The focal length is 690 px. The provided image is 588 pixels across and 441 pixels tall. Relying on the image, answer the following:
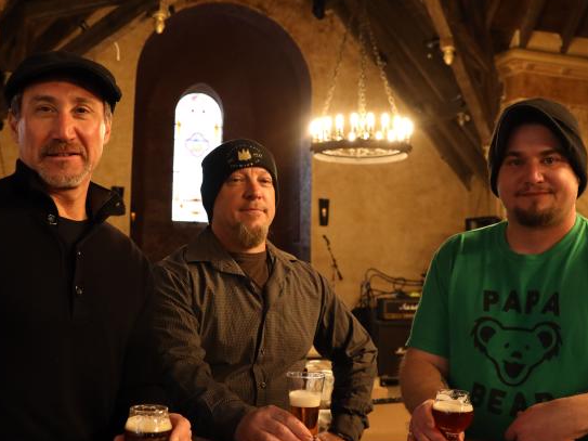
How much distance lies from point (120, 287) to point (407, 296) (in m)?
7.14

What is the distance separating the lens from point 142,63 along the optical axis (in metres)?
10.1

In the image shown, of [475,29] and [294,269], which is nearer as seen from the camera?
[294,269]

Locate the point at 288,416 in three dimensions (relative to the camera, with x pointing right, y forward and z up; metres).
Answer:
(-0.01, 1.53, -0.44)

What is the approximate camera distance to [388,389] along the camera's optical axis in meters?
6.19

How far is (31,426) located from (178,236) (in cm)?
871

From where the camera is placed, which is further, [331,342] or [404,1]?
[404,1]

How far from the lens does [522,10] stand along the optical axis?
766cm

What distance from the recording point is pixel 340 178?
9.09 metres

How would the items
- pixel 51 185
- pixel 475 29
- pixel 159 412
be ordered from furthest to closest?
pixel 475 29, pixel 51 185, pixel 159 412

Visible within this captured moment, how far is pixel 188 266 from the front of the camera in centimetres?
223

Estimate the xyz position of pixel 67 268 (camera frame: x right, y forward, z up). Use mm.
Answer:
(-507, 1518, -107)

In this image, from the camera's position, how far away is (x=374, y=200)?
923 cm

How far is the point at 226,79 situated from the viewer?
35.4 feet

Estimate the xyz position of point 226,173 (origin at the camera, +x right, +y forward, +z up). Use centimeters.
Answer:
(-23, 236, 16)

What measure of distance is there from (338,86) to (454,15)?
2523 mm

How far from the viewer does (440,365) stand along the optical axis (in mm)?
1904

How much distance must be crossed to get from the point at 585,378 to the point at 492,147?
0.64 meters

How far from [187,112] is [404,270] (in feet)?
13.7

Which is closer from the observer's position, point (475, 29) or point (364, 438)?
point (364, 438)

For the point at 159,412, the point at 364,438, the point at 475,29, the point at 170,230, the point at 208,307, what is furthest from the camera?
the point at 170,230

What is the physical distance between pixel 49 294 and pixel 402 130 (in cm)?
451

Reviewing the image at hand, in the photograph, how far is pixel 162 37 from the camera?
997 cm
